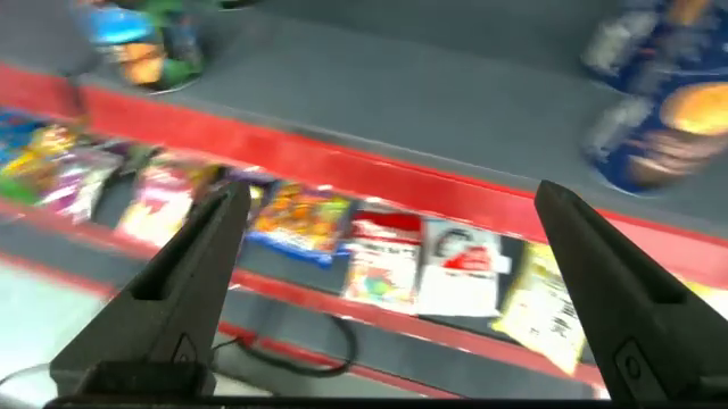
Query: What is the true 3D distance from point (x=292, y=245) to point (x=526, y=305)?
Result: 413 mm.
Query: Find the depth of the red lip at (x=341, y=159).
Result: 292 mm.
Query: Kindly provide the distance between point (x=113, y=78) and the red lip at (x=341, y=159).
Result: 211 mm.
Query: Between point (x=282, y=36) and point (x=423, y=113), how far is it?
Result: 164 mm.
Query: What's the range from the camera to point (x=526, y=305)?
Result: 632 mm.
